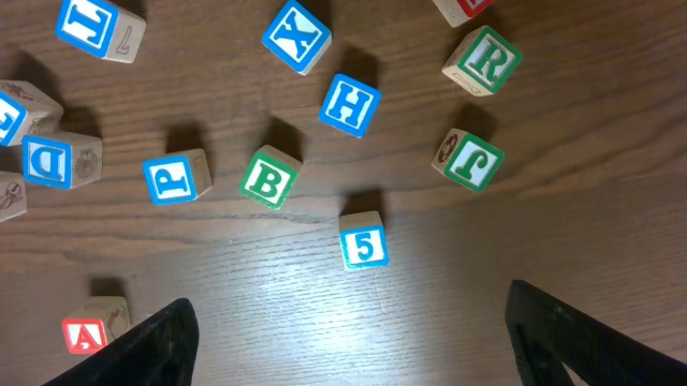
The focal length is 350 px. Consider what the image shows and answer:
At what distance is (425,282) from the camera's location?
0.906 ft

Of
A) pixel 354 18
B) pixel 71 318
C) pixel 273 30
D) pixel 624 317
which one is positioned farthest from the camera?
pixel 624 317

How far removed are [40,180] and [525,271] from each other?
13.79 inches

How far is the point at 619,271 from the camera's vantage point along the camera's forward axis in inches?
10.84

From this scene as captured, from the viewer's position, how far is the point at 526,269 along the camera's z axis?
27.4 cm

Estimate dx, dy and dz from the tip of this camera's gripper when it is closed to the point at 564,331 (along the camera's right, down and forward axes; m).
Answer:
(0.046, -0.006, -0.024)

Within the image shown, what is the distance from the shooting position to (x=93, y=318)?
0.249 meters

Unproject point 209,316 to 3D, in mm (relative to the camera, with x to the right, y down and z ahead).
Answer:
(-106, 102, 283)

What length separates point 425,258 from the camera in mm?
271

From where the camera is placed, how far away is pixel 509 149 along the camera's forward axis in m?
0.249

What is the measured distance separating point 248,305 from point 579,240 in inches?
10.43

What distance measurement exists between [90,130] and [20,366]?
22.0 centimetres

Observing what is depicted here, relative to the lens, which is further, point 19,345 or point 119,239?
point 19,345

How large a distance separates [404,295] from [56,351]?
0.966 ft

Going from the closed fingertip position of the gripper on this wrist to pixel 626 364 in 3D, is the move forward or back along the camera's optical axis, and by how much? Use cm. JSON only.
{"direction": "back", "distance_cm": 3.8}

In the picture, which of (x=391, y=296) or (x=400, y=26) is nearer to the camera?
(x=400, y=26)

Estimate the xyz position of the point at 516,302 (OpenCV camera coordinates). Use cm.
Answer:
(4.6, 2.9, 8.9)

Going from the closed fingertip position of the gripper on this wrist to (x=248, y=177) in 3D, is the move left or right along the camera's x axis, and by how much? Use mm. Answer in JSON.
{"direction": "left", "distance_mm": 58}

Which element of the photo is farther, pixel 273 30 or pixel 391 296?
pixel 391 296

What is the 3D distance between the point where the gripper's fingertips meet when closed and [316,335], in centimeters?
21.1

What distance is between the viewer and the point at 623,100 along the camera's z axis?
241mm

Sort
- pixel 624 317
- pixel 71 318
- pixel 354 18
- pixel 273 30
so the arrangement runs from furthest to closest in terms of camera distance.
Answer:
1. pixel 624 317
2. pixel 71 318
3. pixel 354 18
4. pixel 273 30

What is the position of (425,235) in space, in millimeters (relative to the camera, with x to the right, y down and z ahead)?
(65, 33, 266)

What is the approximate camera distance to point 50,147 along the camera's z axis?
21.5cm

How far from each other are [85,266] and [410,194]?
0.258 m

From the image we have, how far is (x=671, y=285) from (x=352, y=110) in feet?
0.971

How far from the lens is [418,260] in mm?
271
